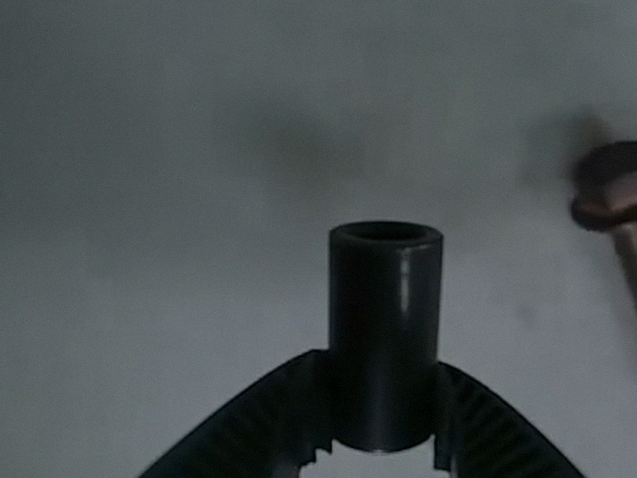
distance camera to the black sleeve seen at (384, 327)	118 millimeters
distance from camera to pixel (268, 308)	157 millimeters
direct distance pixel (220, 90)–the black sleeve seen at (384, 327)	57 millimeters
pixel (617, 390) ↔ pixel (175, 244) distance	103 millimeters
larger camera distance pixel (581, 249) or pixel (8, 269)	Pixel (8, 269)
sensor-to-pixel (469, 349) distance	153 millimeters
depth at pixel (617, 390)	153 millimeters
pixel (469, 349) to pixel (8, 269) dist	101 millimeters
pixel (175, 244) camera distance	155 millimeters
